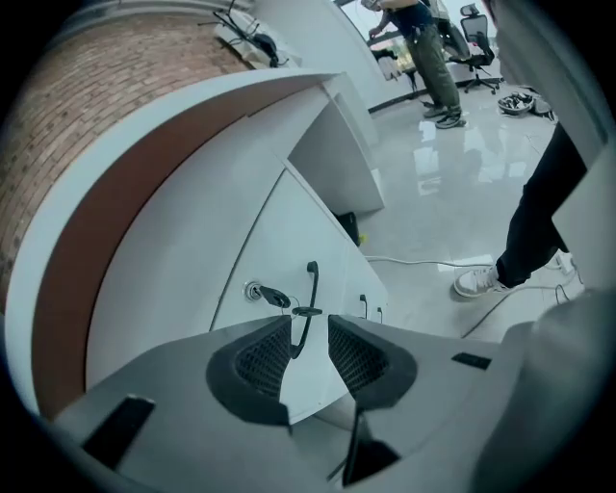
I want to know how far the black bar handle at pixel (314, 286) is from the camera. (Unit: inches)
6.2 in

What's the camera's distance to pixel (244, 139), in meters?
0.124 m

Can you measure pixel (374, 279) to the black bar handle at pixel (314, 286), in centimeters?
32.2 cm

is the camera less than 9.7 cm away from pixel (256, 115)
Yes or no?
no

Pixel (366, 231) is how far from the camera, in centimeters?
81.3 cm

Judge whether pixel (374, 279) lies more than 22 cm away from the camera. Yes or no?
yes

